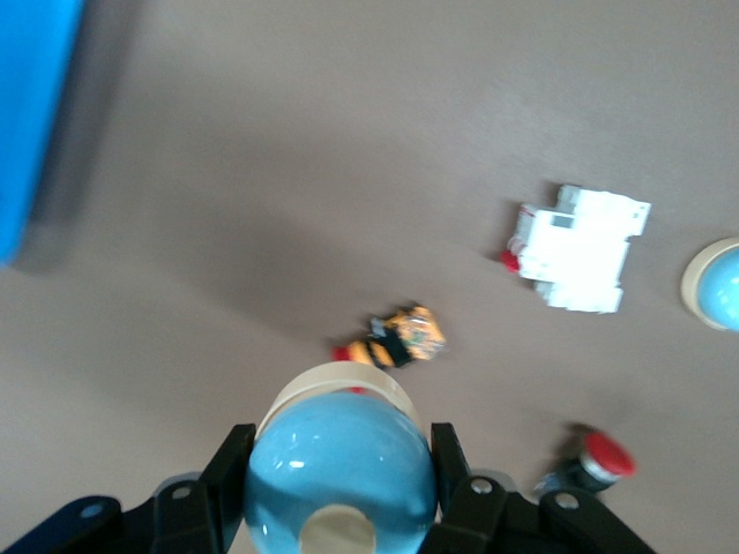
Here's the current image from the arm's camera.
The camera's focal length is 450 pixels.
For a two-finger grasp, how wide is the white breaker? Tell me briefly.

Somewhere near 6.9 cm.

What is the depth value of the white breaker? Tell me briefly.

Looks like 27.9 cm.

